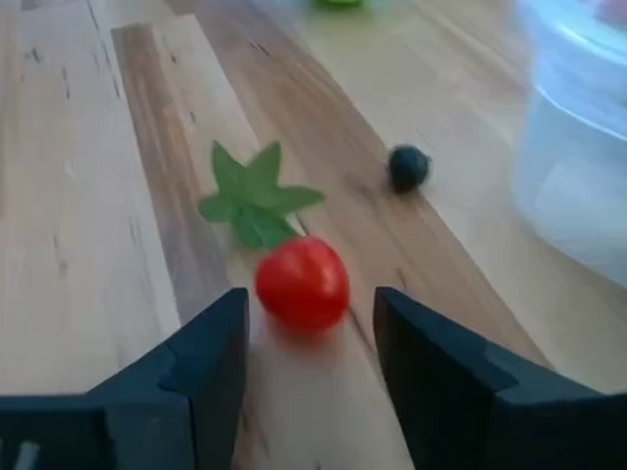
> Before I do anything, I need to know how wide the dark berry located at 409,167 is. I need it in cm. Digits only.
1.4
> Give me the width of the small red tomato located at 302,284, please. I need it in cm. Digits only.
2.3
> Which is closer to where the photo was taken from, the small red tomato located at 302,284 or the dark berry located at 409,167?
small red tomato
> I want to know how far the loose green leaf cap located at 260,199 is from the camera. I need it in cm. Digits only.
14.4
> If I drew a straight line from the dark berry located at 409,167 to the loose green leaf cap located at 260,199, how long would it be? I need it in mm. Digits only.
50
